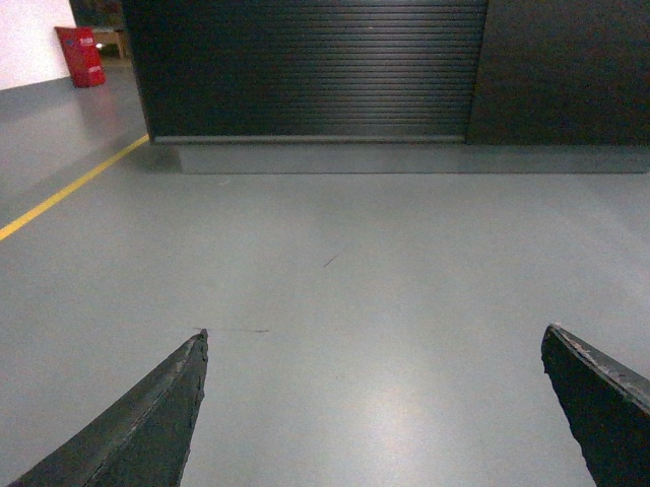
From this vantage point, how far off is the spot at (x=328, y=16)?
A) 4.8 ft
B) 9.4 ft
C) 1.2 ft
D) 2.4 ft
A
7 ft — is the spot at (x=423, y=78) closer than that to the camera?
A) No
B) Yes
B
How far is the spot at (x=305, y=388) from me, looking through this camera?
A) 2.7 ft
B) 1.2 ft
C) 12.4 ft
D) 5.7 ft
A
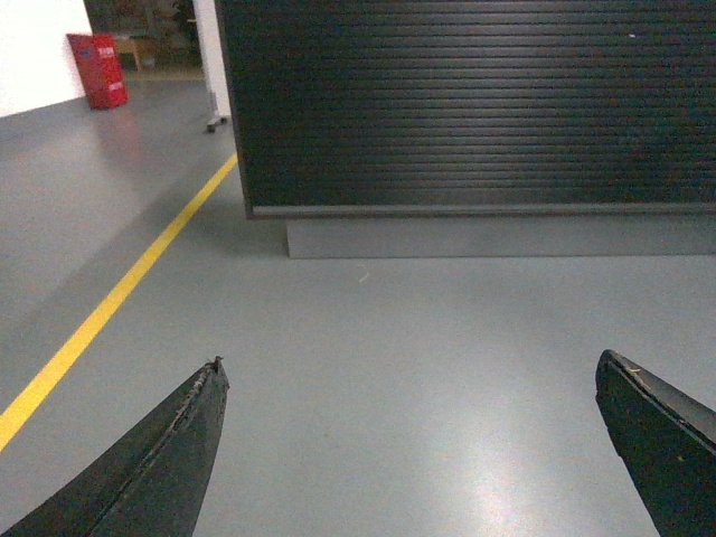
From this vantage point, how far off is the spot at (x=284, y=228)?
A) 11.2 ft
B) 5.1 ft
B
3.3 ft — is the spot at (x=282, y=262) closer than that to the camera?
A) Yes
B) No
B
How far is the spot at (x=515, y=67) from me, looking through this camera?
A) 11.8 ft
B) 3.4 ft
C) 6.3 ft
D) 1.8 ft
B
